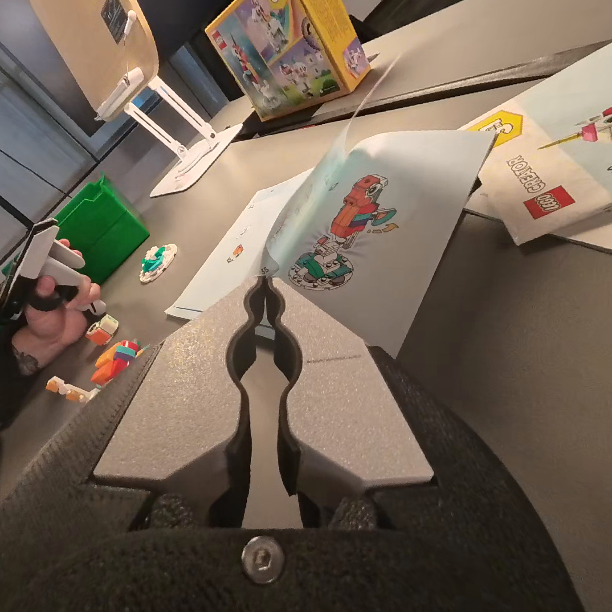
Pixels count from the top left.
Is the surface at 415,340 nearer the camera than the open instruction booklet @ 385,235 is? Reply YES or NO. YES.
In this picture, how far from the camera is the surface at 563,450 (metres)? ~0.122 m.
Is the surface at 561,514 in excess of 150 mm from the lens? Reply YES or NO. NO.
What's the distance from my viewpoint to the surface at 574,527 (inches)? ~4.3 in.
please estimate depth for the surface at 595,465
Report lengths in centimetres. ~11.6 cm.
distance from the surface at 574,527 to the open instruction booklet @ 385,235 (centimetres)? ~15.6 cm.
